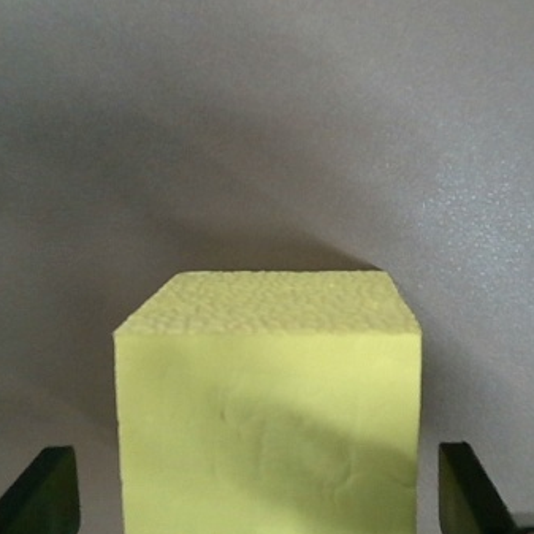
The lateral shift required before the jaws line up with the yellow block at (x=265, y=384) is 0.4 centimetres right.
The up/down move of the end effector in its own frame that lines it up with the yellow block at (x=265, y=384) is 3.6 centimetres up.
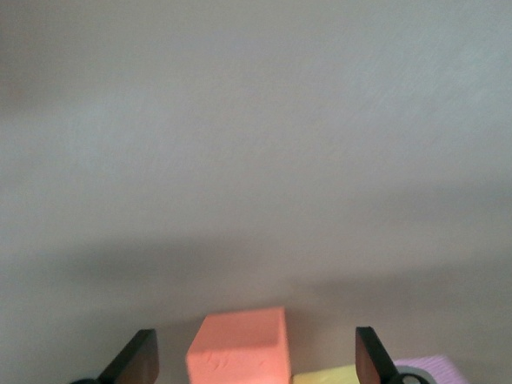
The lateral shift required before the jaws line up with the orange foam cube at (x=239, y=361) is 1.5 centimetres left.
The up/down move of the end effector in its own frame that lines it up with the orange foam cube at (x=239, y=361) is 4.1 centimetres down.
